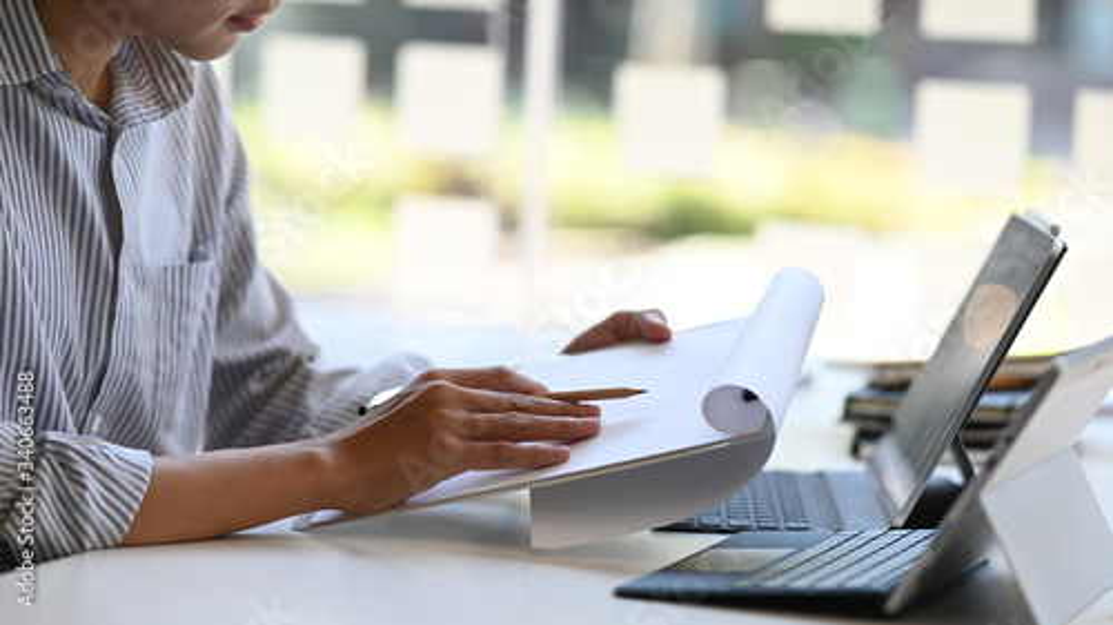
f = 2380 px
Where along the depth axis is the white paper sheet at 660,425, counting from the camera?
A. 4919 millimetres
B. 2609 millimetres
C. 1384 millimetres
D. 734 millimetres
C.
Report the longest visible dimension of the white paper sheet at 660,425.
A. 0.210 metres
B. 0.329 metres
B.
